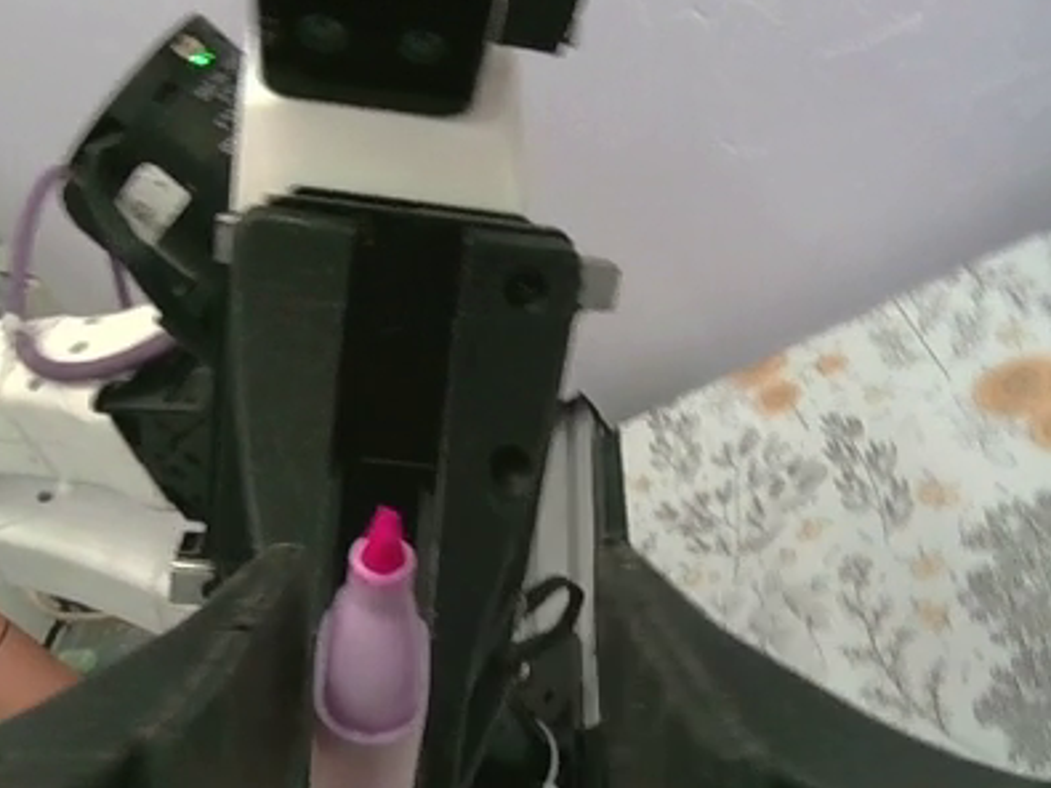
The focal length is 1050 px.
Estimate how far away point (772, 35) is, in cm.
59.2
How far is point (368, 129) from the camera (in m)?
0.203
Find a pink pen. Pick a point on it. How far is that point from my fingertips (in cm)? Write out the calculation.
Where the fingertips would meet: pixel (451, 567), depth ≈ 14.9 cm
Pink pen: pixel (373, 640), depth ≈ 12.2 cm
Ahead = object depth − fingertip depth = 12.2 − 14.9 = -2.7 cm
Right of the fingertips ≈ -0.9 cm
Down from the fingertips ≈ 0.5 cm
Total distance = √(ahead² + right² + down²) = √((-2.7)² + (-0.9)² + 0.5²) = 2.9 cm
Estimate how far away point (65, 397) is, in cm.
36.9
